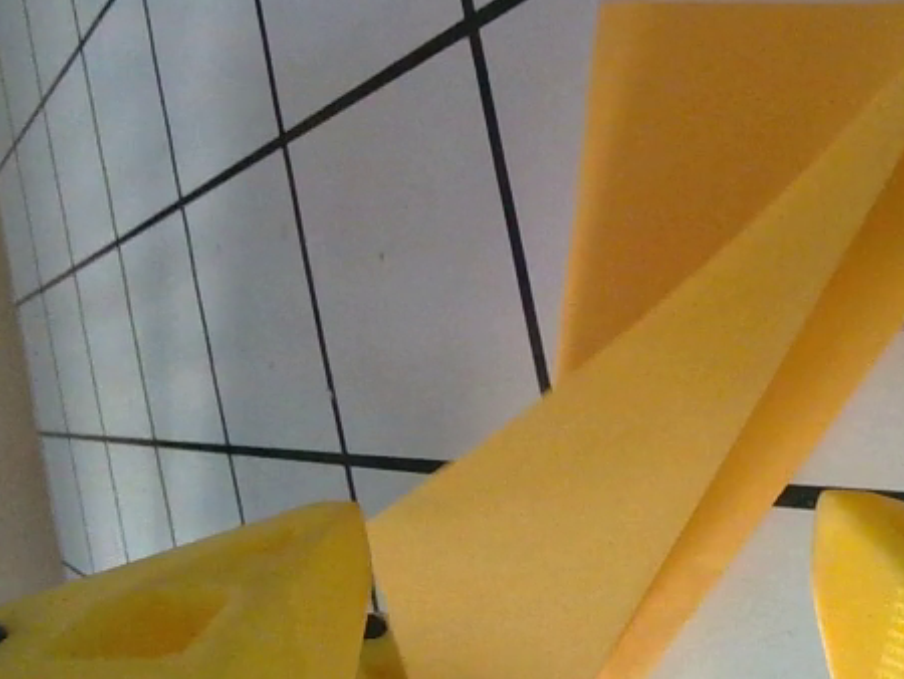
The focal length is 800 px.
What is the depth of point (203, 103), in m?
0.286
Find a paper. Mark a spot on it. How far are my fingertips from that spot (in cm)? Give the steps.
Where the fingertips would meet: at (585, 538), depth ≈ 9.3 cm
Paper: at (790, 165), depth ≈ 12.0 cm
Ahead = object depth − fingertip depth = 12.0 − 9.3 = 2.7 cm
Right of the fingertips ≈ 3.2 cm
Down from the fingertips ≈ -4.6 cm
Total distance = √(ahead² + right² + down²) = √(2.7² + 3.2² + (-4.6)²) = 6.2 cm
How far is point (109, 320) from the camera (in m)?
0.419
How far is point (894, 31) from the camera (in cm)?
10.8
